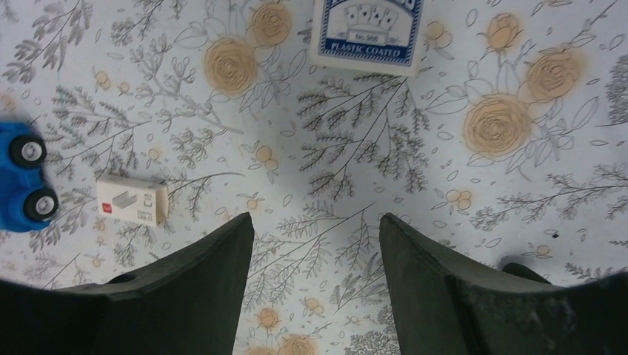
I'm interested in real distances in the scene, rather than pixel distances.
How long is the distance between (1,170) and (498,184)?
1.229 ft

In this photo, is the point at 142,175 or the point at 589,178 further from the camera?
the point at 142,175

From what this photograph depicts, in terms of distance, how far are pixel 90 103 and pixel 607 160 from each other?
14.51 inches

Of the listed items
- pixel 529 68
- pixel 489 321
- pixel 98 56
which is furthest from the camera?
pixel 98 56

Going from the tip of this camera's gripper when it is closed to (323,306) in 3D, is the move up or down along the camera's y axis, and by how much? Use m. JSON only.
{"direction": "down", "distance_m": 0.086}

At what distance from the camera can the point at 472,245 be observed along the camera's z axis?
0.742 ft

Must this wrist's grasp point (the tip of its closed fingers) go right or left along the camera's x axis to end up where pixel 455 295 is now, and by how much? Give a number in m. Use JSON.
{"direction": "right", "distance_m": 0.030}

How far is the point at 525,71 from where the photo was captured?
190mm

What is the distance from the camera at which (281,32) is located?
0.692 feet

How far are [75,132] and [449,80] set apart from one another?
29.3cm

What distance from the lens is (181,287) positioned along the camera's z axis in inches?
2.91

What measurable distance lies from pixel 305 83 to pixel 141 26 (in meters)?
0.128

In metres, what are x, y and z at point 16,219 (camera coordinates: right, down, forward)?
(-0.249, 0.032, 0.263)

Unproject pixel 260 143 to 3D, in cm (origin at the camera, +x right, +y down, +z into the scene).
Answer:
(-4.2, -2.7, 23.6)

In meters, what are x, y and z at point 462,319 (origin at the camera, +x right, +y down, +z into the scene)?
(0.029, 0.028, 0.064)

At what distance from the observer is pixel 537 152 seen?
20.1 centimetres

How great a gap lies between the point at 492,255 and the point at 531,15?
0.506 feet

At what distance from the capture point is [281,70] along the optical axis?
21.8 centimetres

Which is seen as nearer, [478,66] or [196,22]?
[478,66]

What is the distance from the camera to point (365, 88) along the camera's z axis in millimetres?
211

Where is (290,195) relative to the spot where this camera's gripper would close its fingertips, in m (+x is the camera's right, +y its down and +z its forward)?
(-0.019, -0.007, 0.094)

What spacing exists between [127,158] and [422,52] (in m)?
0.239

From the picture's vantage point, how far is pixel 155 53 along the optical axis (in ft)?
0.762

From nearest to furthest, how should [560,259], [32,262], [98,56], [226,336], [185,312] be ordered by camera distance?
[185,312], [226,336], [560,259], [98,56], [32,262]

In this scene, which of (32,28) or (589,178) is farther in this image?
(32,28)

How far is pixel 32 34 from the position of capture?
247 millimetres

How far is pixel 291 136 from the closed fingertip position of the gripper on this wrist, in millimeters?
96
